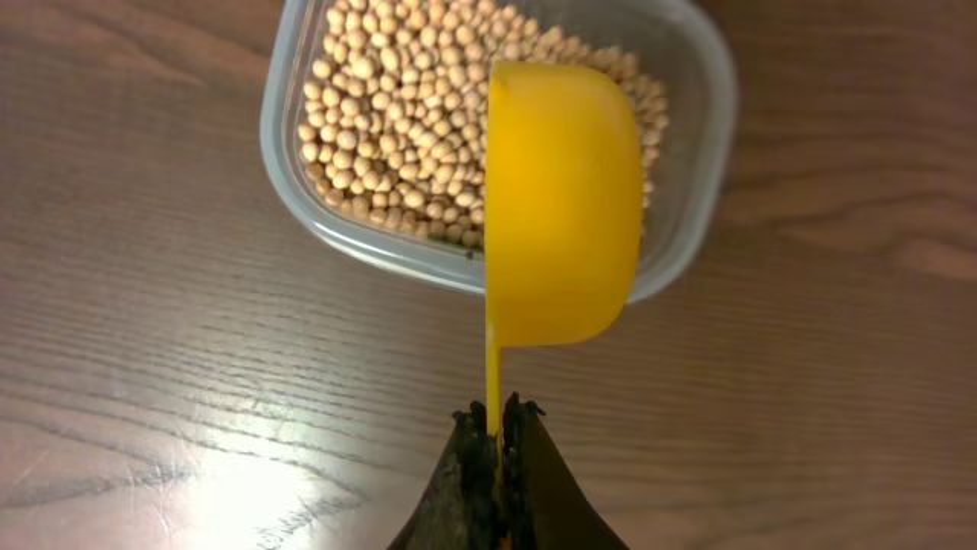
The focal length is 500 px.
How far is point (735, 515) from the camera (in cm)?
27.2
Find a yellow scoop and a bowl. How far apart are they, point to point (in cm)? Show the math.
Yellow scoop: at (565, 150), depth ≈ 9.4 cm
Bowl: at (663, 29), depth ≈ 18.2 cm
Difference across the image ≈ 8.4 cm
Depth difference = 18.2 - 9.4 = 8.8 cm
Total distance = √(difference across the image² + depth difference²) = √(8.4² + 8.8²) = 12.2 cm
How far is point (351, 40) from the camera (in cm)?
17.4
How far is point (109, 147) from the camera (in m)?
0.222
